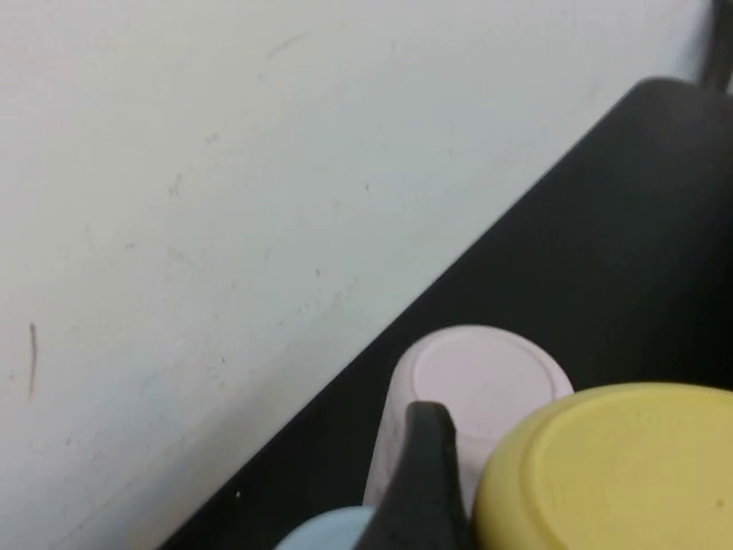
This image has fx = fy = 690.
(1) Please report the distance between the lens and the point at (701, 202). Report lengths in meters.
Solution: 0.527 meters.
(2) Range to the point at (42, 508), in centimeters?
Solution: 25.8 centimeters.
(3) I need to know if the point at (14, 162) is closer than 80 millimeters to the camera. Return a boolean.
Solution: False
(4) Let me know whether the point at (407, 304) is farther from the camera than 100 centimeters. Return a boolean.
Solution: False
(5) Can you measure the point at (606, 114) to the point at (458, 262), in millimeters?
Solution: 261 millimeters.
